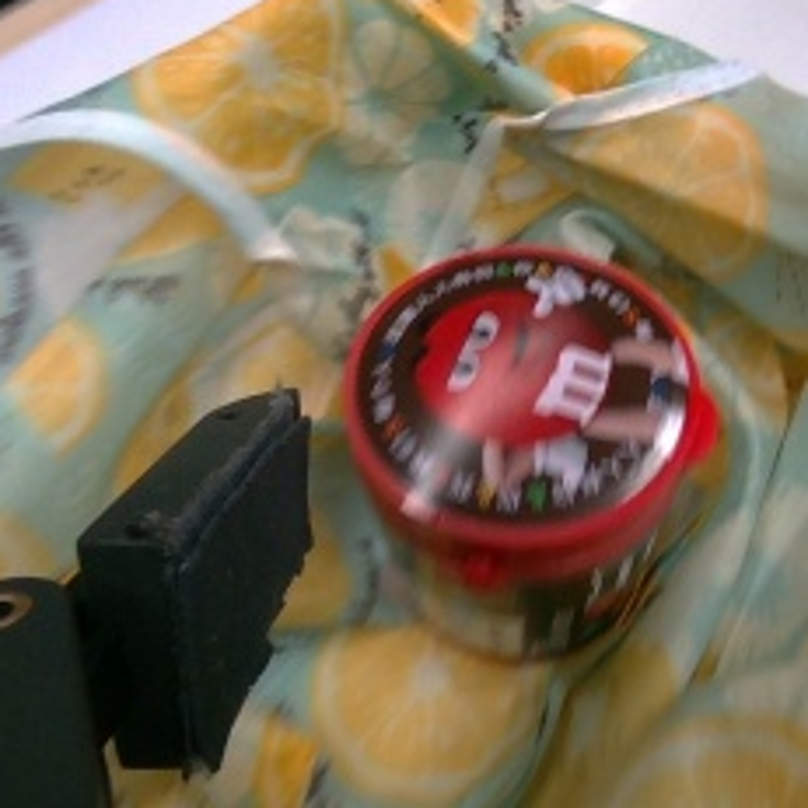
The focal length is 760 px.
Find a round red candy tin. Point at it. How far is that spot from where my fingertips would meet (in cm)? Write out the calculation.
Where the fingertips would meet: at (575, 439), depth: about 11.4 cm
Round red candy tin: at (533, 414), depth: about 13.0 cm
Ahead = object depth - fingertip depth = 13.0 - 11.4 = 1.6 cm
Right of the fingertips: about -0.6 cm
Down from the fingertips: about -0.3 cm
Distance = sqrt(ahead^2 + right^2 + down^2) = sqrt(1.6^2 + (-0.6)^2 + (-0.3)^2) = 1.7 cm
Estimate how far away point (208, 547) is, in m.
0.068
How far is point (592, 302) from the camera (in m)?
0.144
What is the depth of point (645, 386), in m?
0.134
